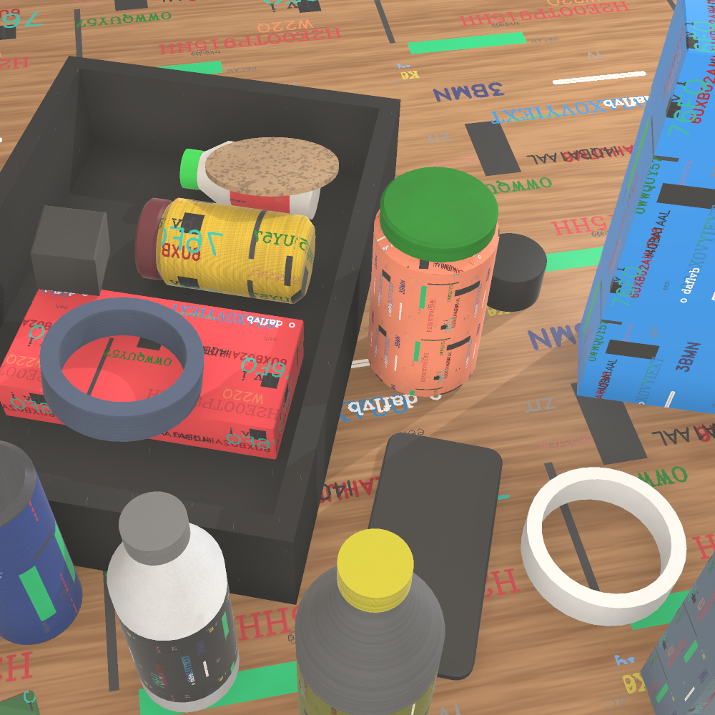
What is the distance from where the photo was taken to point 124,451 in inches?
26.08

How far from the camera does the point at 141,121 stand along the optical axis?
0.823 metres

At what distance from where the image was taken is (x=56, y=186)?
782 millimetres

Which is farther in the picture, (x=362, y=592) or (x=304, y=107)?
(x=304, y=107)

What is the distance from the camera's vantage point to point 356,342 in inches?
28.56

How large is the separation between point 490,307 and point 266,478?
0.214 metres

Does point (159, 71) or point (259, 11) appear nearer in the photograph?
point (159, 71)

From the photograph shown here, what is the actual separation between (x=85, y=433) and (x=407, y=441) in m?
0.200

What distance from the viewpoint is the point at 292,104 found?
2.569 feet

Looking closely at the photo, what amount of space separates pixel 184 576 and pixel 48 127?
16.36 inches

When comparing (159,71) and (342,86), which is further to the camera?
(342,86)

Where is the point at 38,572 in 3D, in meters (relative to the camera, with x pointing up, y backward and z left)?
(-0.110, -0.531, 0.163)

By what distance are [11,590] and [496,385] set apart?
0.340 meters

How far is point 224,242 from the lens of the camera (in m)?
0.702

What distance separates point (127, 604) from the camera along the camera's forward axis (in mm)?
476

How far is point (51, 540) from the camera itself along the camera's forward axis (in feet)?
1.743

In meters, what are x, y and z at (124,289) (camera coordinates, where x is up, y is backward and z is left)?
(0.049, -0.749, 0.168)
